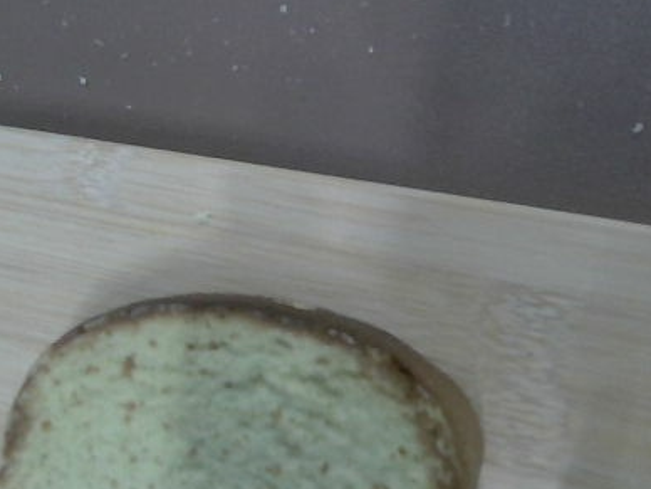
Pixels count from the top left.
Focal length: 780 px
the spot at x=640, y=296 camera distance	6.3 in
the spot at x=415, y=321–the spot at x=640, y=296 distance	1.9 in
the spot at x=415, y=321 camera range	6.8 in
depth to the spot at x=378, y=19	7.7 in
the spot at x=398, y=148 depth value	7.6 in
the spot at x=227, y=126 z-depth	8.1 in
